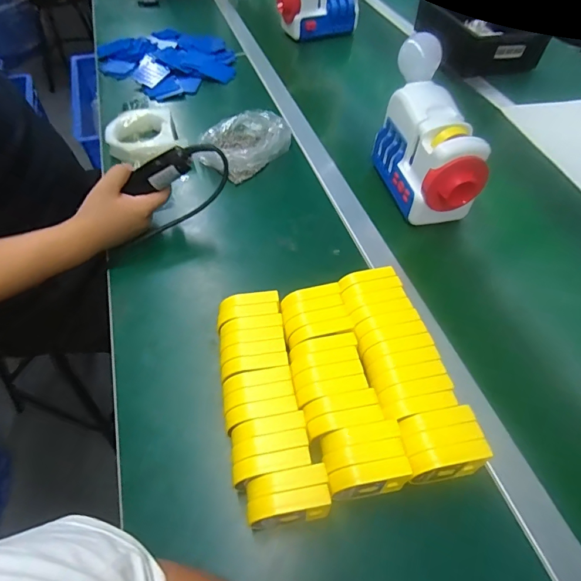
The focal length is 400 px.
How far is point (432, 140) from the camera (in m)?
0.543
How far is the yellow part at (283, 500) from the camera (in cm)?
36.0
